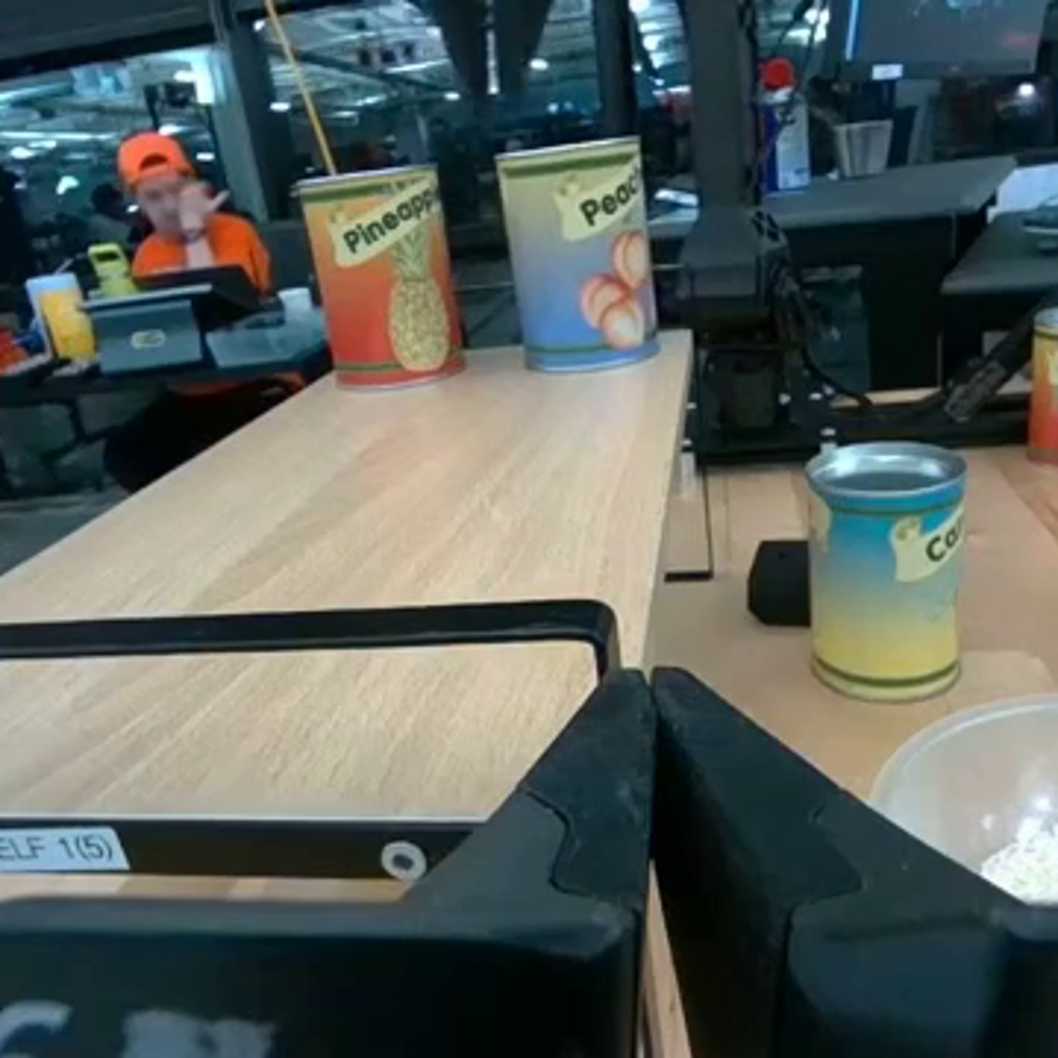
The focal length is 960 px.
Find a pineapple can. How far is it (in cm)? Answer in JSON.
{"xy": [371, 210], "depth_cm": 43.6}
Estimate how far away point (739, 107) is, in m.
0.649
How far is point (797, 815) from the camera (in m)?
0.070
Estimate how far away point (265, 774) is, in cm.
16.5
